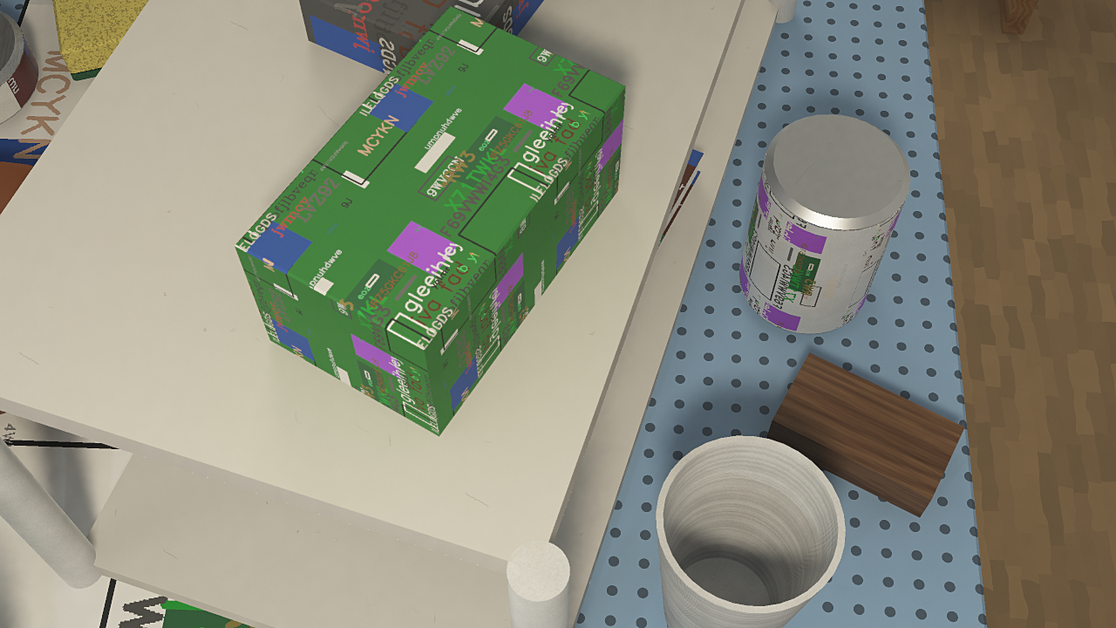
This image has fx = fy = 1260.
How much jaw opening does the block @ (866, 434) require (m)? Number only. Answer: 0.052
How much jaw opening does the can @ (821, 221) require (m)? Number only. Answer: 0.072
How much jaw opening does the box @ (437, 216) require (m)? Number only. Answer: 0.095
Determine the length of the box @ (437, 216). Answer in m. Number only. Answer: 0.139
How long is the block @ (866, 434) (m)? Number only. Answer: 0.088
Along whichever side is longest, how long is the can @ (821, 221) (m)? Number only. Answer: 0.124
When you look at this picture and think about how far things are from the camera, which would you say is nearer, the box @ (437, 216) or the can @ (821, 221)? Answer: box
